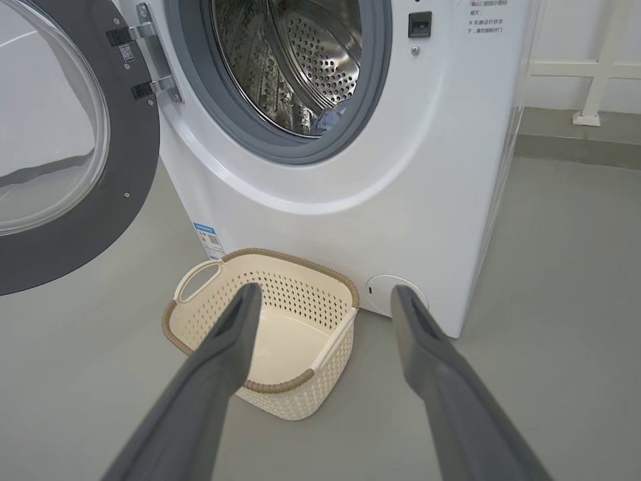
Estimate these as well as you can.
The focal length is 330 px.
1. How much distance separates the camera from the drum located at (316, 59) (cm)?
Roughly 66.5 cm from the viewpoint.
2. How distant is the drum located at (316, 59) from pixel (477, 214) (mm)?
Roughly 485 mm in a straight line.
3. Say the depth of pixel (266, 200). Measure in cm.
Pixel (266, 200) sits about 55.2 cm away.
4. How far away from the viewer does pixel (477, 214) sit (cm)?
Depth: 37.5 cm.
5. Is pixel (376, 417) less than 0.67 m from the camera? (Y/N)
Y
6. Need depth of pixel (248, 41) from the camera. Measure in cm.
About 58.6 cm.
